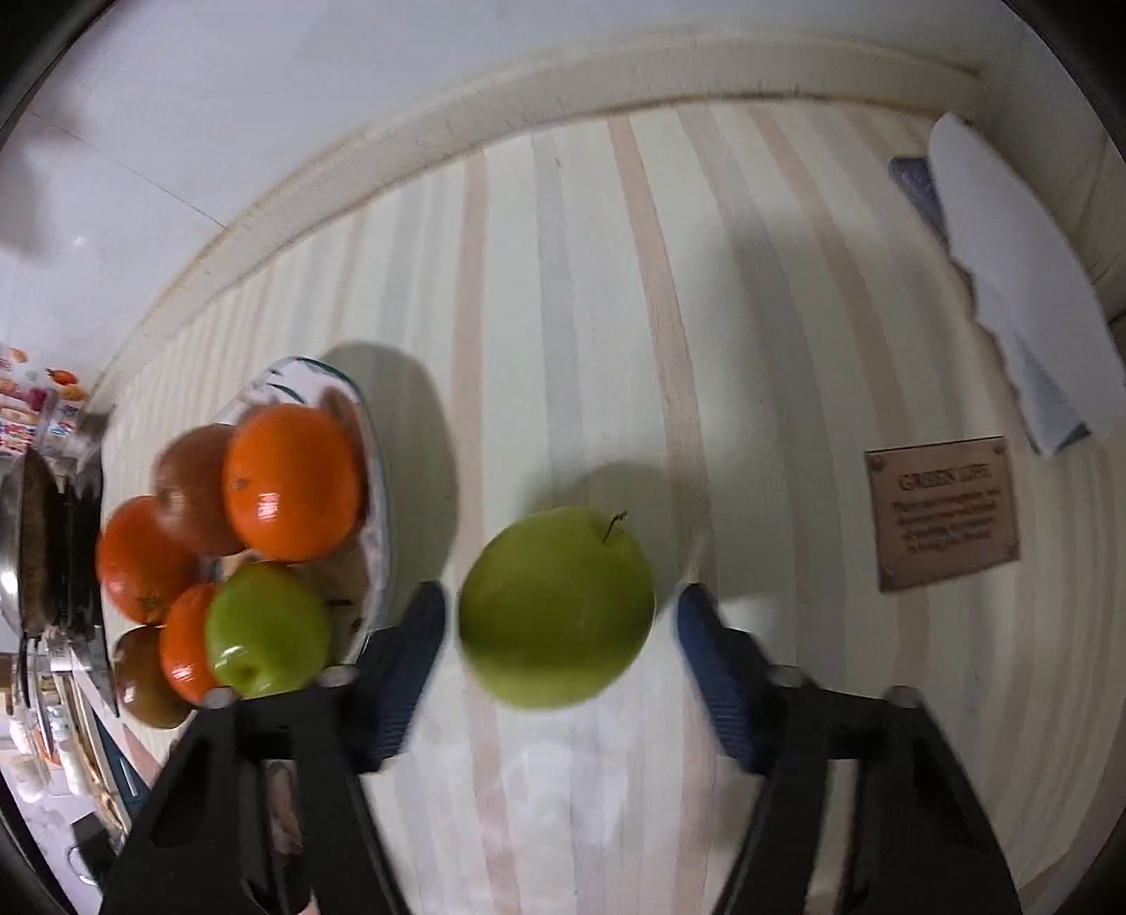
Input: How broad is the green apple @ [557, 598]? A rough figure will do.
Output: Approximately 54 millimetres.
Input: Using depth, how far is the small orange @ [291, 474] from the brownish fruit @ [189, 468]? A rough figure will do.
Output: Approximately 68 millimetres.
